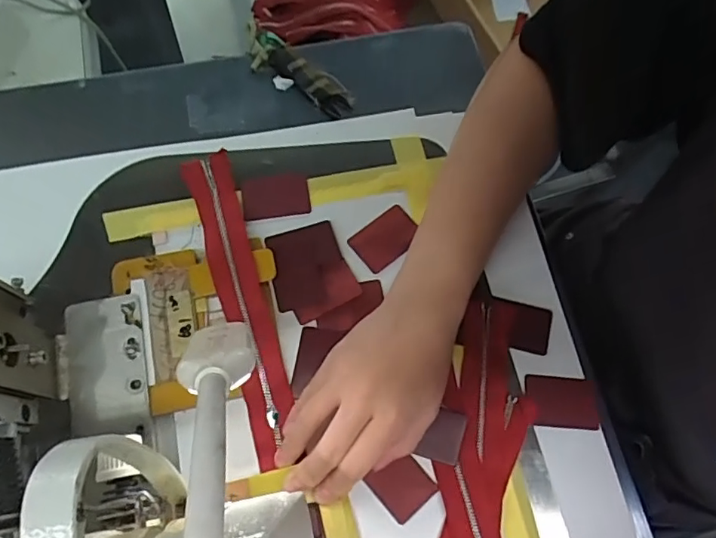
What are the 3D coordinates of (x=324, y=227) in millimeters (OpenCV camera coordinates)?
(-26, -32, 417)

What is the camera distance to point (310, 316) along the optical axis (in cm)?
39.3

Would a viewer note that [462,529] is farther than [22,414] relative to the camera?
Yes

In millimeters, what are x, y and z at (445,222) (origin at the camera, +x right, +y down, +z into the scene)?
(61, -32, 379)

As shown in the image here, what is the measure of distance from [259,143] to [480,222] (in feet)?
0.631

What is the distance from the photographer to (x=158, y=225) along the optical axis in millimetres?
414

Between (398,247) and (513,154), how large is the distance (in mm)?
106

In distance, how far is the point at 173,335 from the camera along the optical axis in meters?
0.379

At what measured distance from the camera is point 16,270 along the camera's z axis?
0.393m

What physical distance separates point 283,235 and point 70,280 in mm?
162

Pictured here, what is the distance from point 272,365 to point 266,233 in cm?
10.2

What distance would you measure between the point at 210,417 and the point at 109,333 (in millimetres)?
268

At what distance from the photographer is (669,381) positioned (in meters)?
0.389

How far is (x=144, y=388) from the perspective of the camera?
363 mm

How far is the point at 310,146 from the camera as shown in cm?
44.2

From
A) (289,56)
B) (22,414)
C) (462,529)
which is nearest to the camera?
(22,414)

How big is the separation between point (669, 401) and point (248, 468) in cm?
30.5

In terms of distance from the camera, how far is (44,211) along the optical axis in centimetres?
40.7

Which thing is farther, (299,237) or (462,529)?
(299,237)

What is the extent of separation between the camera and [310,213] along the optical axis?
16.59 inches

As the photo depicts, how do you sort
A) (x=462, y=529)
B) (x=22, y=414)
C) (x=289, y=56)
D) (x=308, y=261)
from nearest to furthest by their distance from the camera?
(x=22, y=414), (x=462, y=529), (x=308, y=261), (x=289, y=56)

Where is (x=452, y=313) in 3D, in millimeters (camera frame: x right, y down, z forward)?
(61, 29, 354)
